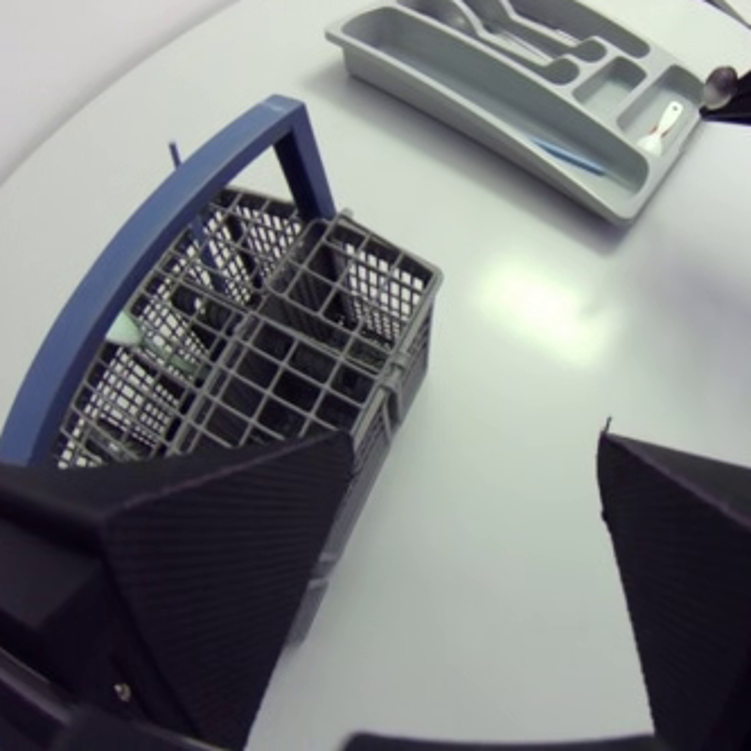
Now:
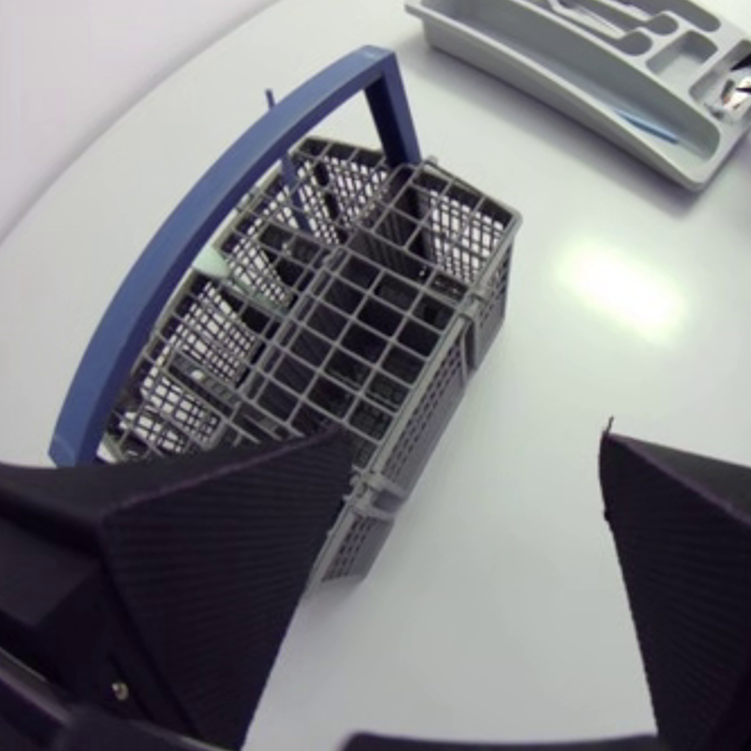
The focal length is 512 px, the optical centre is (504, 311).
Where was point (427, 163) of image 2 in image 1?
[341, 217]
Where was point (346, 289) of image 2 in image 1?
[260, 360]
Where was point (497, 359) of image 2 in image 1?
[419, 421]
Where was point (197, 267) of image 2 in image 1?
[109, 334]
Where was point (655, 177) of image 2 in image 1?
[580, 211]
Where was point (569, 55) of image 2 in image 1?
[492, 84]
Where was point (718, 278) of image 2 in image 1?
[647, 315]
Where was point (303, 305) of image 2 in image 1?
[216, 378]
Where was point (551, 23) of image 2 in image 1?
[474, 50]
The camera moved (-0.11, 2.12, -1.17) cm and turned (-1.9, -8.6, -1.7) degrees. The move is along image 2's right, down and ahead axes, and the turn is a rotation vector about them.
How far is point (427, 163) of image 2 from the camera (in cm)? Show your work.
Same point in image 1: (341, 217)
Lens distortion: small
Corrected for the turn = (341, 217) rotated by (1.9, 8.6, 1.7) degrees = (425, 199)
Parallax in y = 199 - 163 = 36 px
Pixels from centre = 199 - 311 = -112 px
Depth = (focal length * move down - pixels from centre * move ahead) / parallax = (512 * 2.12 - (-112) * (-1.17)) / 36 = (1085.44 - 131.04) / 36 = 954.4 / 36 = 26.5 cm
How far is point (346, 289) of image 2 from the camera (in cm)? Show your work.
Same point in image 1: (260, 360)
Lens distortion: too large to triangulate
Depth by eye ≈ 24.7 cm
